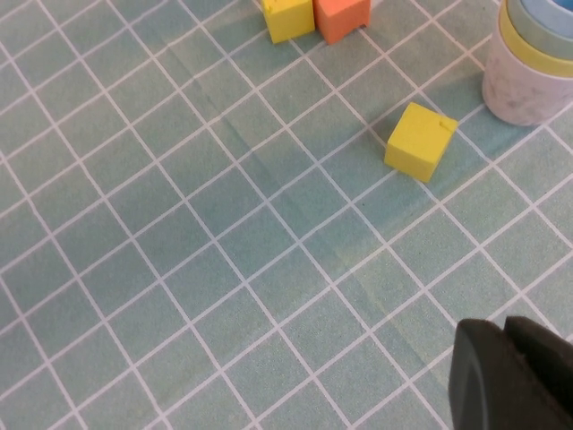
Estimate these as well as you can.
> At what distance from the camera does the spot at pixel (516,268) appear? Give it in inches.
14.3 in
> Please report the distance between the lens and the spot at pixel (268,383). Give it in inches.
14.1 in
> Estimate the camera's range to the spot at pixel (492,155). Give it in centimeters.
38.8 cm
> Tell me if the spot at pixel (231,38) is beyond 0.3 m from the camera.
yes
